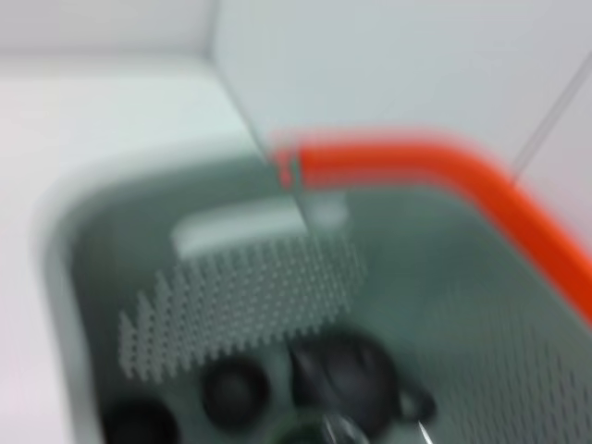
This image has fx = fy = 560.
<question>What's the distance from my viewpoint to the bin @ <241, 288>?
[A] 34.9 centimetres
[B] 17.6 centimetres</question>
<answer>A</answer>
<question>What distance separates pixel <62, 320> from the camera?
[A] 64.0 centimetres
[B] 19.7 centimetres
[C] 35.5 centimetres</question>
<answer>B</answer>
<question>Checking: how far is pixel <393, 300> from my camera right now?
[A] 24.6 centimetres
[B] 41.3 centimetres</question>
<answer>B</answer>
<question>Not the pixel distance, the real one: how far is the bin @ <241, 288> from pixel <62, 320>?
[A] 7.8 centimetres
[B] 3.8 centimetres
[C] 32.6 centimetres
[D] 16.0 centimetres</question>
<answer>D</answer>
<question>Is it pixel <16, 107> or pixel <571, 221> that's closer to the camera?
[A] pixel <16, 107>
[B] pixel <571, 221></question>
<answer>B</answer>
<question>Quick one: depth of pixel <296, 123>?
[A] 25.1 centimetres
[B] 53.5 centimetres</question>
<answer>B</answer>
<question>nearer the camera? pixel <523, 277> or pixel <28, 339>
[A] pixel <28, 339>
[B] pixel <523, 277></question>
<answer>B</answer>
